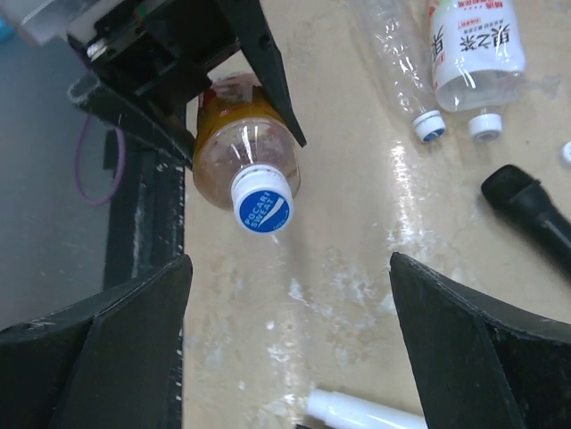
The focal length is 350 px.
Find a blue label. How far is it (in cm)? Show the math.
Pixel: (264, 210)
Endpoints: (240, 211), (289, 211)
Apparent size = 289 − 240 = 49 px
Physical size ≈ 2.4 cm
Distance from the camera = focal length × physical size ÷ apparent size = 350 × 2.4 ÷ 49 = 17.1 cm
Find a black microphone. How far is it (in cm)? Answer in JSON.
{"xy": [514, 194], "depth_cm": 32.5}
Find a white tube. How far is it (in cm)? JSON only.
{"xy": [342, 411], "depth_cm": 32.3}
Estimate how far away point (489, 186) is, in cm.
34.7
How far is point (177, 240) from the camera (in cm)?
44.6
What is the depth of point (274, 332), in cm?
38.7
